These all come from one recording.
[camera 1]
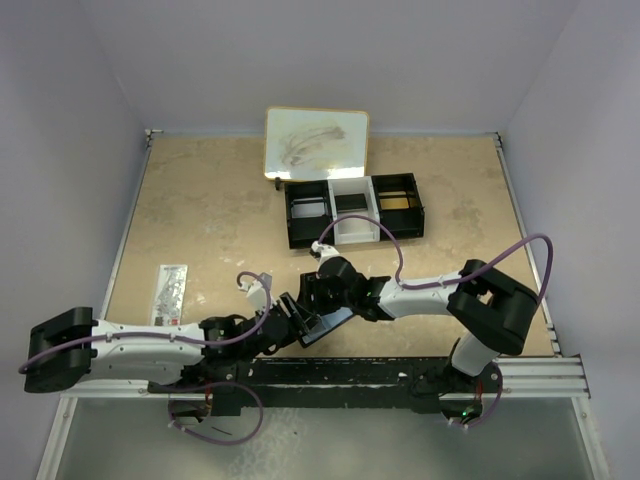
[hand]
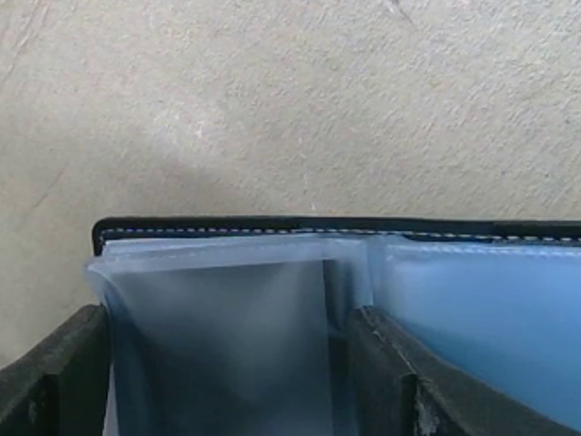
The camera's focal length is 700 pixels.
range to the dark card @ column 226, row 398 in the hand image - 15.0 centimeters
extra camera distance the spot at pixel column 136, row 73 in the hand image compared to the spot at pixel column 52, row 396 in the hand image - 7.8 centimeters
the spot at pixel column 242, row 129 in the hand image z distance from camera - 16.1 centimeters
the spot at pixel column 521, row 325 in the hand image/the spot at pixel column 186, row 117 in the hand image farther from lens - The spot at pixel column 186, row 117 in the hand image
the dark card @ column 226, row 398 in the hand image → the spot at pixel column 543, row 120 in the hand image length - 8.5 centimeters
